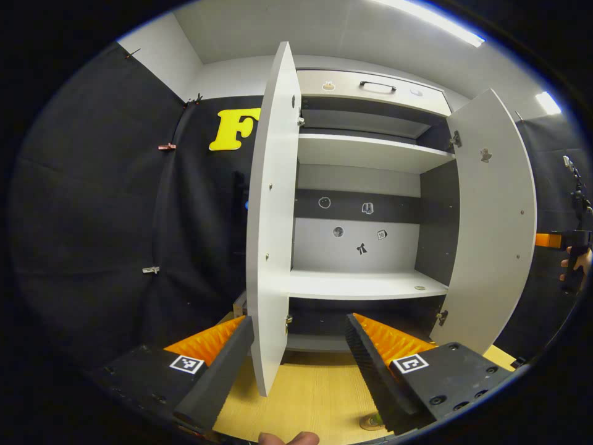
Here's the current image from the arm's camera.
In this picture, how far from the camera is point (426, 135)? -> 0.586 meters
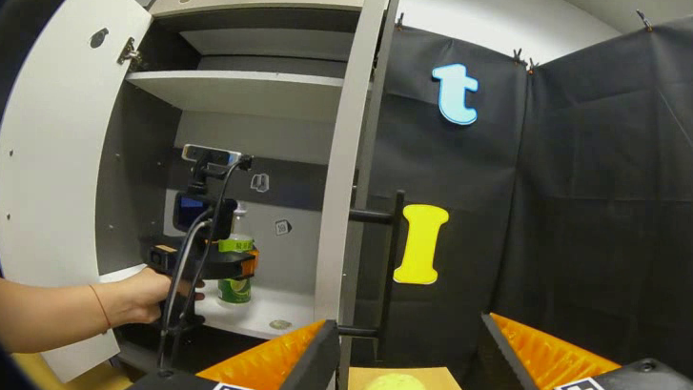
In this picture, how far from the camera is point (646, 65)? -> 0.507 meters
